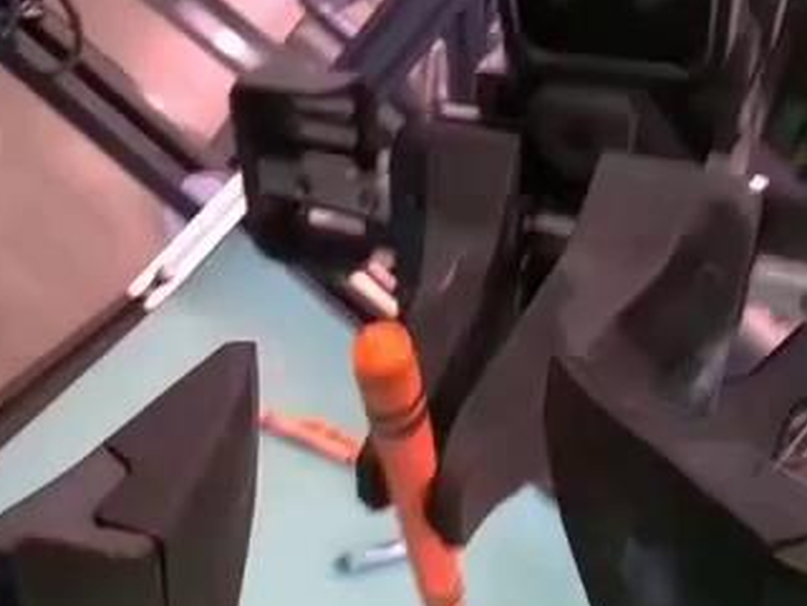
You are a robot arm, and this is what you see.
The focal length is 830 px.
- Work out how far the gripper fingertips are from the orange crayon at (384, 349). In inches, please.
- 0.3 inches.
